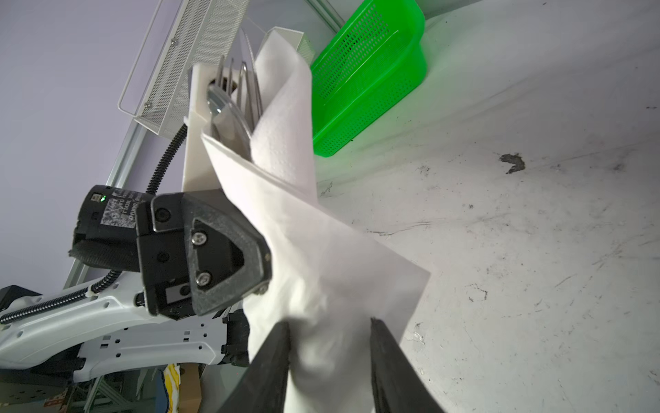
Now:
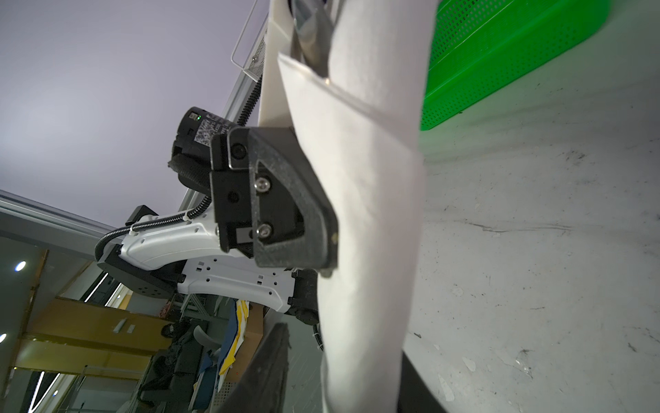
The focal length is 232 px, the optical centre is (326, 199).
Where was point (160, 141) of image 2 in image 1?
[26, 207]
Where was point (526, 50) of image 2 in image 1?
[383, 93]
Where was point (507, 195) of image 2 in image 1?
[390, 204]
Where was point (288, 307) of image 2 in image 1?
[222, 356]
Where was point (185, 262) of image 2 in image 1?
[82, 343]
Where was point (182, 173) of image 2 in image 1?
moved
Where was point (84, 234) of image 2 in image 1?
out of view
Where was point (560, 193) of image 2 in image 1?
[420, 197]
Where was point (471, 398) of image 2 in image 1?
hidden
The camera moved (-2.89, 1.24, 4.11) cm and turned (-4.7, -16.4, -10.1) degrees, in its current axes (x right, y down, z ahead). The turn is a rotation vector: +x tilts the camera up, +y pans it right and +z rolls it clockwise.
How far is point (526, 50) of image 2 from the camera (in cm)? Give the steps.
In image 1: (383, 93)
Lens distortion: small, but non-square pixels can throw off triangulation
Estimated depth ≈ 34.5 cm
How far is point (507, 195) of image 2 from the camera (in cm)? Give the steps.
In image 1: (390, 204)
Lens distortion: small
Corrected for the turn = (390, 204) rotated by (4.7, 16.4, 10.1) degrees = (469, 203)
Parallax in x = 469 - 507 = -38 px
Pixels from centre = 469 - 326 = 143 px
Depth = (focal length × move right - pixels from centre × move ahead) / parallax = (232 × (-2.89) - 143 × 4.11) / (-38) = (-670.48 - 587.73) / (-38) = -1258.21 / (-38) = 33.1 cm
